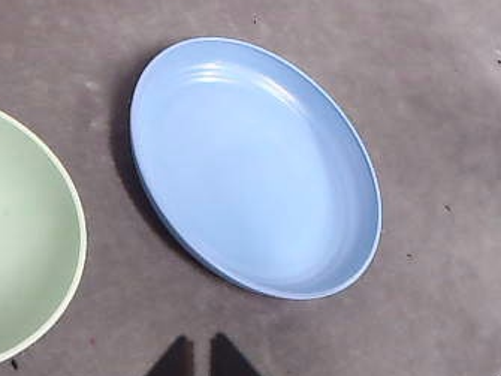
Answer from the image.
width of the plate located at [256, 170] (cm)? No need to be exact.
20cm
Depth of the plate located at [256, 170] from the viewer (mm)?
480mm
